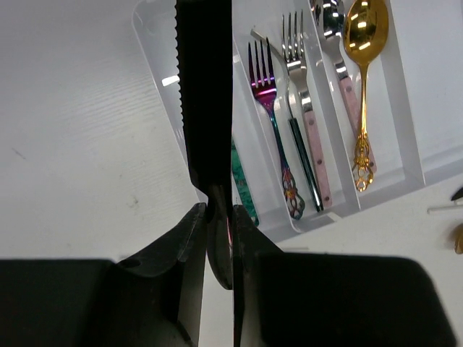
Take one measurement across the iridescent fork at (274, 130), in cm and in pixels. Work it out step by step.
Real size ≈ 19.8 cm
Opposite edges: (254, 41), (294, 218)
Size in the image = sqrt((294 - 254)^2 + (218 - 41)^2) = 181 px
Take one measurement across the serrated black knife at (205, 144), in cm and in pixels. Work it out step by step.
Real size ≈ 1.8 cm
Opposite edges: (186, 144), (230, 144)
Size in the image = 230 - 186 = 44 px
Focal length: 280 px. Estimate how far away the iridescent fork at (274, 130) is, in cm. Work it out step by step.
Distance from the camera = focal length * real size / size in the image = 280 * 19.8 / 181 = 30.6 cm
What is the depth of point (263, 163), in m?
0.323
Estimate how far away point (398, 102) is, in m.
0.316
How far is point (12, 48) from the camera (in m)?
0.279
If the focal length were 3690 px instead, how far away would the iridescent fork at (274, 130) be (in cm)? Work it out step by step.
Distance from the camera = focal length * real size / size in the image = 3690 * 19.8 / 181 = 403.7 cm
